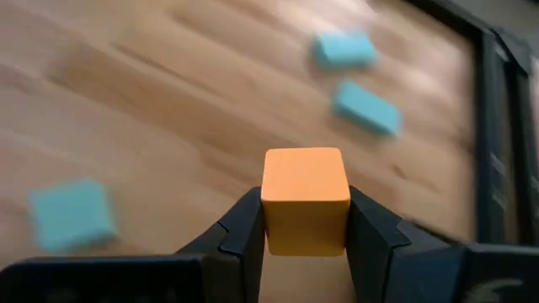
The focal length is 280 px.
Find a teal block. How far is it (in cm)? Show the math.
Position in the image: (73, 222)
Edges: (64, 184), (79, 246)
Size in pixels = sqrt((79 - 64)^2 + (246 - 184)^2) = 64 px
True size: about 3.4 cm
Depth = focal length * true size / size in pixels = 280 * 3.4 / 64 = 14.9 cm
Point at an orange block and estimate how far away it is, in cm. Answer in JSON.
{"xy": [306, 192], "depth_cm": 9.6}
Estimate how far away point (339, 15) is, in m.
0.305
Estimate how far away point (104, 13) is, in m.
0.216
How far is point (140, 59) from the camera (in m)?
0.214
